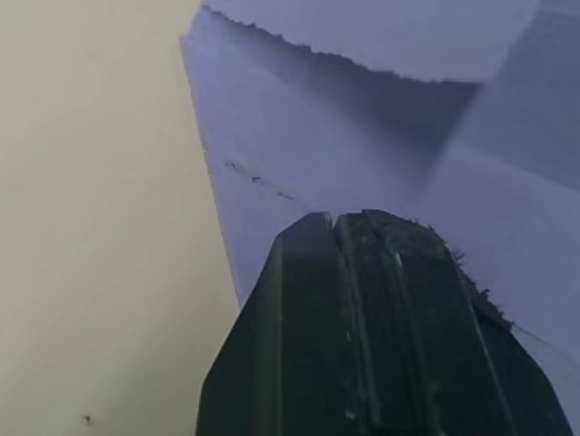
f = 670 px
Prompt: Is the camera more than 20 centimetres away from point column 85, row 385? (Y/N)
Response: N.

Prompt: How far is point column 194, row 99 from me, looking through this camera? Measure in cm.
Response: ~10.9 centimetres.

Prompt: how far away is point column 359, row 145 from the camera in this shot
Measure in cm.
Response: ~10.6 centimetres.

